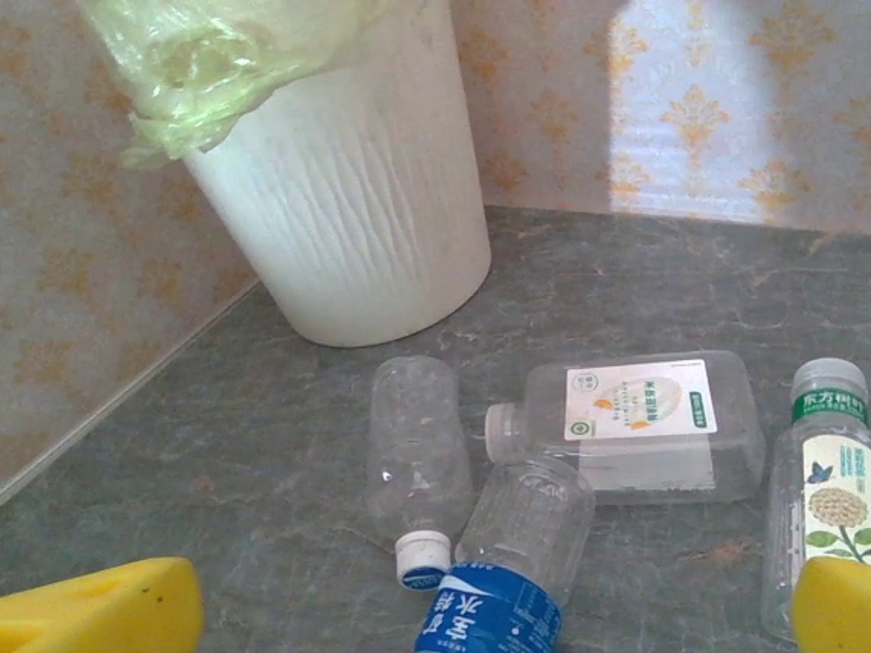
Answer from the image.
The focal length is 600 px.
Going by the picture, should the green-capped bottle at [829, 488] be shifted left or right to make it more off-centre? Return JSON.
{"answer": "right"}
Which side border of the image, left or right, has less space between it and the green-capped bottle at [829, 488]? Return JSON.
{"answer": "right"}
Sideways bump of the flat white-labelled bottle at [633, 427] with the gripper: trailing edge is left or right, camera view? Return JSON.
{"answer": "left"}
Which of the green-capped bottle at [829, 488] or the blue-labelled bottle at [511, 603] survives longer if the picture is cropped upward from its bottom? Return JSON.
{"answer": "the green-capped bottle"}
If the flat white-labelled bottle at [633, 427] slid sideways at a constant speed, which way, right or left, would get it out of the photo later? Return JSON.
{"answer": "left"}
